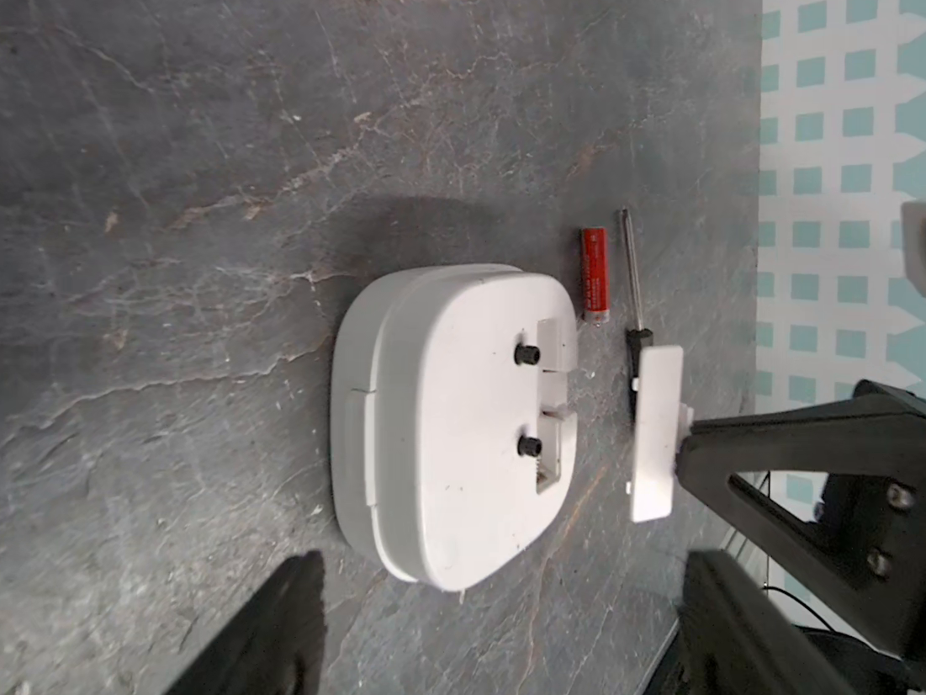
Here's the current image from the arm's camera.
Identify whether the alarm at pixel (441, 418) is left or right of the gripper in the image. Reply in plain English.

The alarm at pixel (441, 418) lies to the gripper's left.

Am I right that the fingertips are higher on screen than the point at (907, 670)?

Yes.

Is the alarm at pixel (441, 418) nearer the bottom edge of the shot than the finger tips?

No.

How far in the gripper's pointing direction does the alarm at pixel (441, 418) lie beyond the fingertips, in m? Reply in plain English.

For the fingertips to be even with the alarm at pixel (441, 418), the arm must advance 0.061 m.

